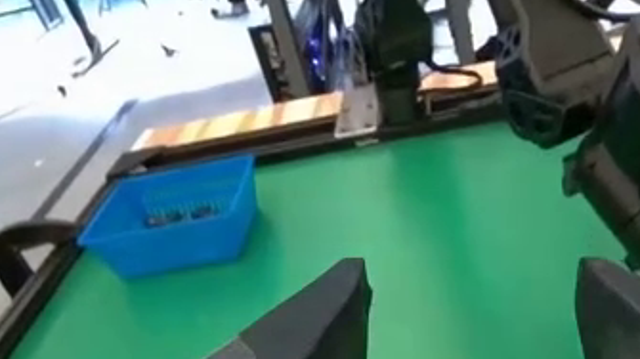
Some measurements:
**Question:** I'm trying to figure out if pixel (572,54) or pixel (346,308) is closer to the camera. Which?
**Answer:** Pixel (346,308).

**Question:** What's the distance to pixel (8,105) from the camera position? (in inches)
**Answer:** Roughly 154.1 in.

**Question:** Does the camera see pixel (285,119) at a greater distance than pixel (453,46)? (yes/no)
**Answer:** No.

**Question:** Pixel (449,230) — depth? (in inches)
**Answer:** Roughly 21.9 in.

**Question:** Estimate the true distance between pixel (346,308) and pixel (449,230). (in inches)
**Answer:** Roughly 19.0 in.

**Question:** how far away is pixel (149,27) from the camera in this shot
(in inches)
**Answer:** Roughly 169.0 in.

